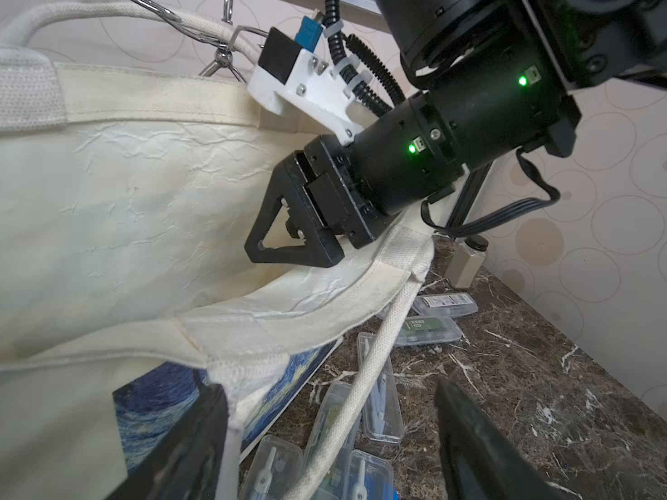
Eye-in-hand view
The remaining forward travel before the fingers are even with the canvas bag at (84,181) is 127 millimetres.
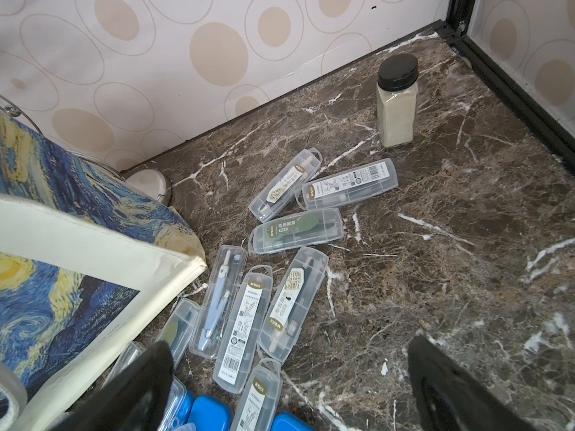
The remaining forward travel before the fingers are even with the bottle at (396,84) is 242 millimetres.
